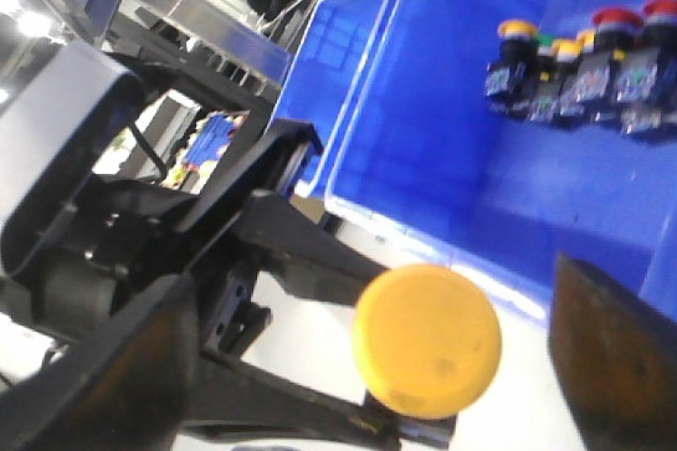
The separation between the fingertips and the yellow cap at x=427, y=329 measures 4.6 cm.
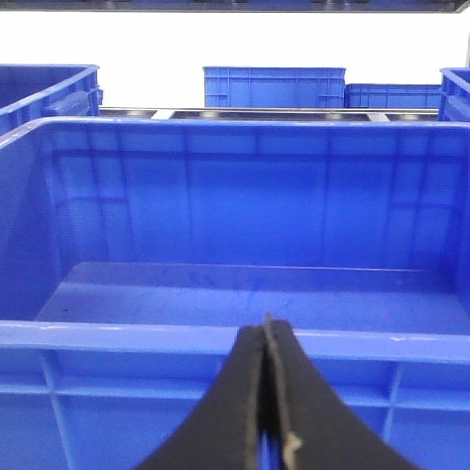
The separation between the fingertips and the blue crate at x=112, y=248 measures 44.3 cm.
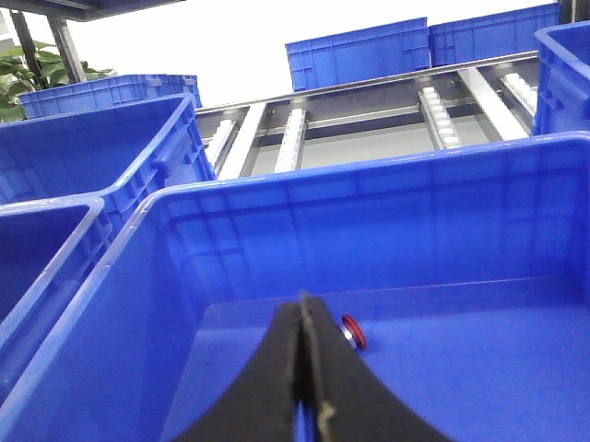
The separation between the fingertips and the blue crate at x=454, y=252 measures 39.4 cm.
